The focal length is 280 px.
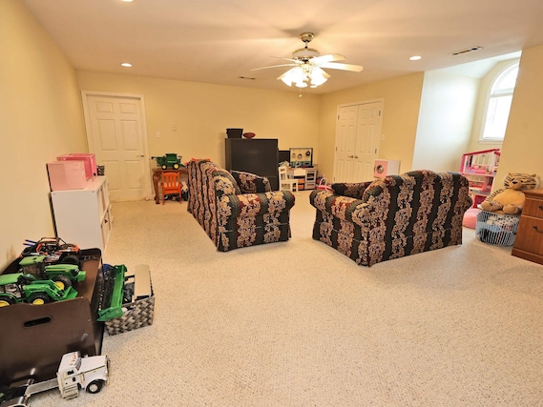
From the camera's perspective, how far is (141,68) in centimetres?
456

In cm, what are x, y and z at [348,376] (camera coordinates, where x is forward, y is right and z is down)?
(155, 43, 96)

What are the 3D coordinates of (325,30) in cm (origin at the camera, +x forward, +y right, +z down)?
(296, 57, -185)

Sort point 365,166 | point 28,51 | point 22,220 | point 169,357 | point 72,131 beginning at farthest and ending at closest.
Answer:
point 365,166
point 72,131
point 28,51
point 22,220
point 169,357

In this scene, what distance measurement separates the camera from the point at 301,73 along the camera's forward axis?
126 inches

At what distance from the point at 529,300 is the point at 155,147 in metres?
5.85

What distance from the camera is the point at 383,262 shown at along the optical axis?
9.68 ft

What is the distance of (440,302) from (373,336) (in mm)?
796

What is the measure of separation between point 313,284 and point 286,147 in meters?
5.05

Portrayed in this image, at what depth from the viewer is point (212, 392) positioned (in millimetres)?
1424

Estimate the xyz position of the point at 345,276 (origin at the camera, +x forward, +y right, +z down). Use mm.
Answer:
(2644, 702, 697)

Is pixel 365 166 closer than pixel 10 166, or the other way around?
pixel 10 166

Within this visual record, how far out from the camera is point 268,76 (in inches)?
205

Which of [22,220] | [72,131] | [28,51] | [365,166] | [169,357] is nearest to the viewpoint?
[169,357]

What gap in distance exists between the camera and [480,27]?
2874mm

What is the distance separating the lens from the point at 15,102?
2061mm

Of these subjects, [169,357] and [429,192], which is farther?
[429,192]

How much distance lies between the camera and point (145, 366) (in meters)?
1.57

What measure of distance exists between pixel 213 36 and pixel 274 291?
283cm

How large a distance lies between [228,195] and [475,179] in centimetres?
480

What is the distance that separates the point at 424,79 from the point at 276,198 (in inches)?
140

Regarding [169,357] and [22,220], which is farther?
[22,220]

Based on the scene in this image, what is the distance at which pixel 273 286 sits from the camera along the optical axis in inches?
96.6
